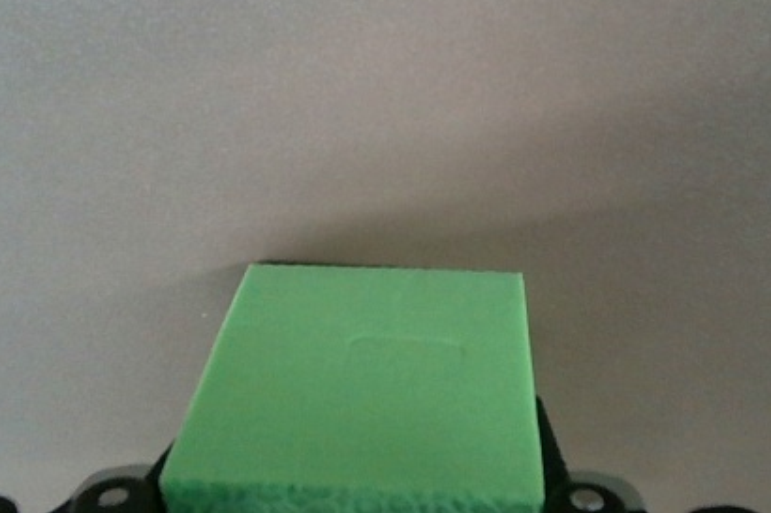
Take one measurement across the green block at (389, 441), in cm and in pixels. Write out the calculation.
True size ~ 5.8 cm
Edges: (175, 441), (538, 441)
Apparent size = 538 - 175 = 363 px
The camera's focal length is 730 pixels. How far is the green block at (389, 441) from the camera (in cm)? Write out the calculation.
Distance = focal length * true size / apparent size = 730 * 5.8 / 363 = 11.7 cm
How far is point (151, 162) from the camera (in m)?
0.152
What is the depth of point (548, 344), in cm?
16.5
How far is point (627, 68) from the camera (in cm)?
13.6
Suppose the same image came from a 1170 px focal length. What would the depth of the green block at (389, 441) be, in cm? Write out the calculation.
Distance = focal length * true size / apparent size = 1170 * 5.8 / 363 = 18.7 cm
